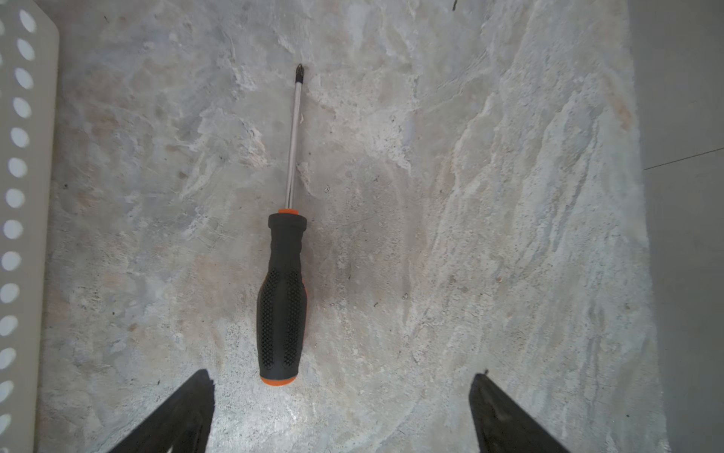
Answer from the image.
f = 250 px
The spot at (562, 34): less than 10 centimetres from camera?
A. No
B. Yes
A
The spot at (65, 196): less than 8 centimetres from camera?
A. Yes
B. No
B
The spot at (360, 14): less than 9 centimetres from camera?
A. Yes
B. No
B
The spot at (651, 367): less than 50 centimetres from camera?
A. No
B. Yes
B
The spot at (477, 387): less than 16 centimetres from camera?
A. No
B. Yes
B
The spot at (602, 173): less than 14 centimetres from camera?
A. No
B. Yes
A
